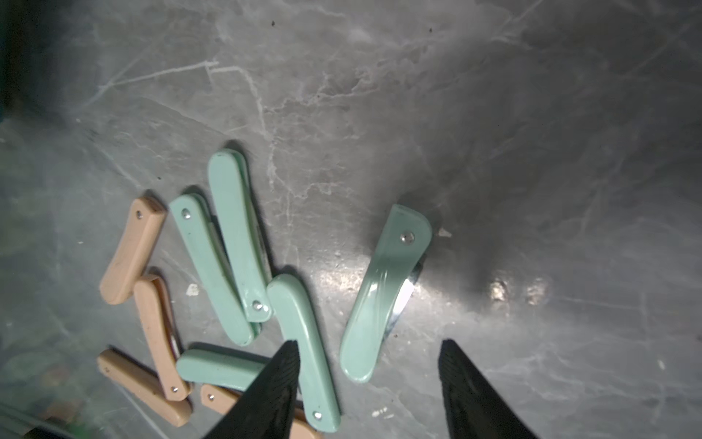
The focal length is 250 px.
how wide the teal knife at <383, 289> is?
0.9 inches
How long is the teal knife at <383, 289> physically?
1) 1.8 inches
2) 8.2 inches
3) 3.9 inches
3
